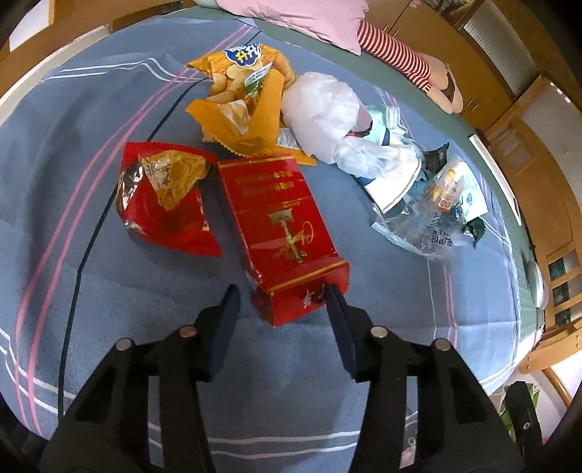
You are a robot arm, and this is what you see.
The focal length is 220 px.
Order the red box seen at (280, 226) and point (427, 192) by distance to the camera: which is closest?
red box seen at (280, 226)
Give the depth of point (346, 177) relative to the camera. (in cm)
20.1
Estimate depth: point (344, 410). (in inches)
4.4
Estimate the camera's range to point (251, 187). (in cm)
13.1
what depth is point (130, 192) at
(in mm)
98
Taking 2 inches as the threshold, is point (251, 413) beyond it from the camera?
yes
